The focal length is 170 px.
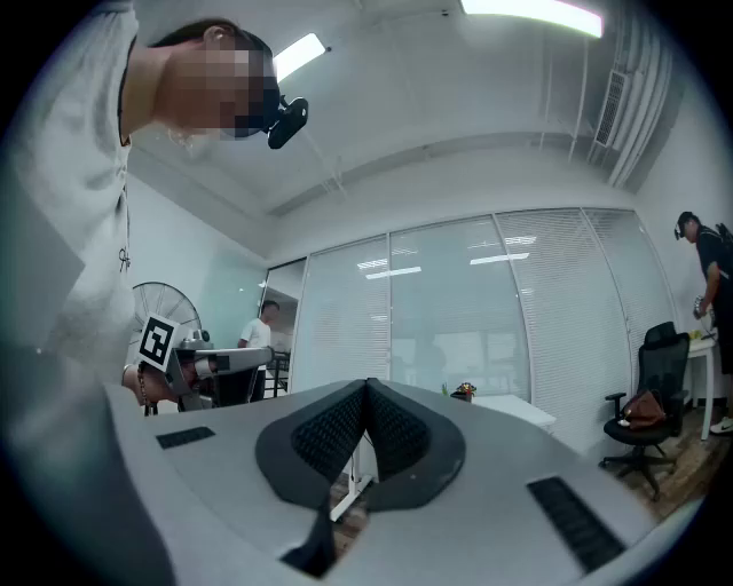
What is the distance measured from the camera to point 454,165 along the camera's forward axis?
1.765m

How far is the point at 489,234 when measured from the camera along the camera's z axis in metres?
1.356

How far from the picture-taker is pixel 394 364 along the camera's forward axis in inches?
52.87

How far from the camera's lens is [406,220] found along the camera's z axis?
5.751ft

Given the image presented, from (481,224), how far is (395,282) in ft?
3.306

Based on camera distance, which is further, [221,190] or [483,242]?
[221,190]

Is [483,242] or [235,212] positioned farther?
[235,212]

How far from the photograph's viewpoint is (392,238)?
1.766m

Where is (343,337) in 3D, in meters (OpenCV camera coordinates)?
(-0.236, 0.411, 1.606)

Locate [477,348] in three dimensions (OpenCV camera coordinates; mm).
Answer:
(810, 407, 1133)

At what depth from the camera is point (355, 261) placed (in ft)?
6.090

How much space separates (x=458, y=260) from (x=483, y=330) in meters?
0.629

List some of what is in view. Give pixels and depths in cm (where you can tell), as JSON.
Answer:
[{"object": "desk", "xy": [515, 410]}, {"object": "pen holder", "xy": [462, 393], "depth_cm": 77.2}]

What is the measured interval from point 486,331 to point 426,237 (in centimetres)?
100.9

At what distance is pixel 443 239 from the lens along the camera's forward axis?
1530mm

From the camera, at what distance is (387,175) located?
2.139 meters

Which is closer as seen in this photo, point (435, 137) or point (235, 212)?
point (435, 137)

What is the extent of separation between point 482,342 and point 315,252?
204.9 centimetres
